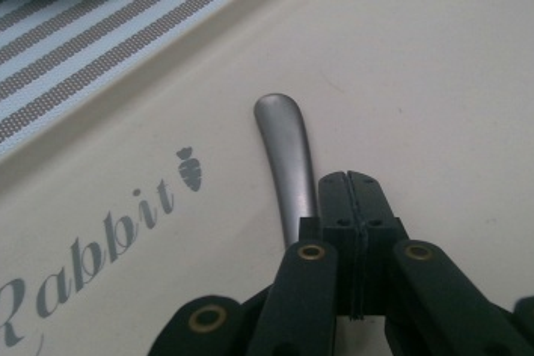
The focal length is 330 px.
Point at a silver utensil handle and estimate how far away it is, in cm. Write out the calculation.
Position in the image: (288, 162)
Edge pixels: (272, 171), (312, 162)
Apparent size = sqrt((312 - 272)**2 + (171 - 162)**2) = 41 px
Actual size ~ 1.5 cm
Depth = focal length * actual size / apparent size = 330 * 1.5 / 41 = 12.1 cm
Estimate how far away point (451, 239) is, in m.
0.11
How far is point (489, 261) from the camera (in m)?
0.11
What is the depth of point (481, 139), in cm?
12.7
